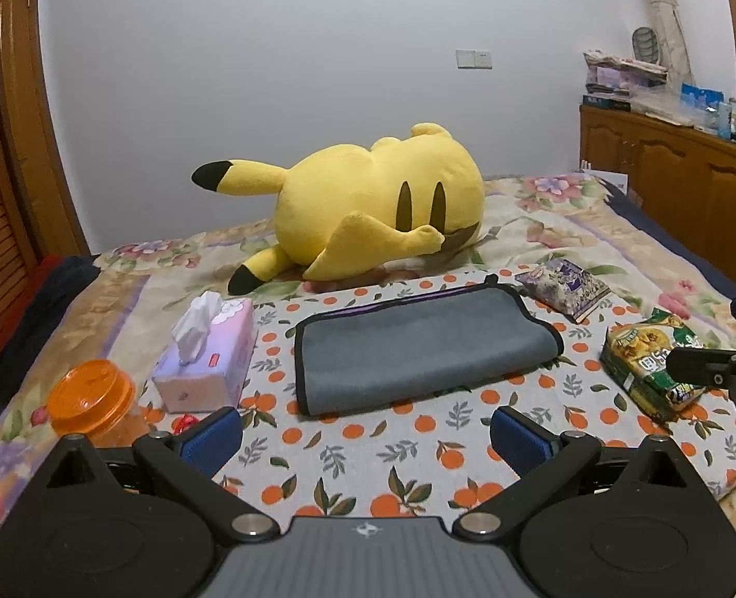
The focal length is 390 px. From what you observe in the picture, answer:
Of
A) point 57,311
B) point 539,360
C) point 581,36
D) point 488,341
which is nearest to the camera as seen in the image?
point 539,360

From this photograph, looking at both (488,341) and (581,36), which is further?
(581,36)

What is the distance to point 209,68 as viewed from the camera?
1316 millimetres

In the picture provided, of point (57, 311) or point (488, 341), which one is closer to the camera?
point (488, 341)

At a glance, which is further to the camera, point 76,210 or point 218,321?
point 76,210

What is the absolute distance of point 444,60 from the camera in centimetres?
144.4

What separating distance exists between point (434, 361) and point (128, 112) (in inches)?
67.74

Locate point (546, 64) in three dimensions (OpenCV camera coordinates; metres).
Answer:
(0.855, -1.149, 1.467)

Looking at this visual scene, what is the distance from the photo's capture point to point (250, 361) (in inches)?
18.23

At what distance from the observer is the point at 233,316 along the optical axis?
455 mm

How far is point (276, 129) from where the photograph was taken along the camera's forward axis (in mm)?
1509

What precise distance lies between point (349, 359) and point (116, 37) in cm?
179.3

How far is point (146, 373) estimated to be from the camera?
1.563 feet

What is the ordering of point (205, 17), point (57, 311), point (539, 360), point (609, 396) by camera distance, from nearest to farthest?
point (609, 396)
point (539, 360)
point (57, 311)
point (205, 17)

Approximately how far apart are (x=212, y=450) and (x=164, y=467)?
0.041 meters

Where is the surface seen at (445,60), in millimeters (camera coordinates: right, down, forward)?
(336, -1056, 1445)

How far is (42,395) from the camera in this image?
407mm

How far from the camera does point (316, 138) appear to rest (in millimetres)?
1552

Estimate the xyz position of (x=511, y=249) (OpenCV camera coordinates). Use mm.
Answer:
(279, -100, 717)

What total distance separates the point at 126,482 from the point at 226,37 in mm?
1731

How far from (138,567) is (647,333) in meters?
0.489

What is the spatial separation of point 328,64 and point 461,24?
62.7 centimetres

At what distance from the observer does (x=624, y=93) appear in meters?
1.272
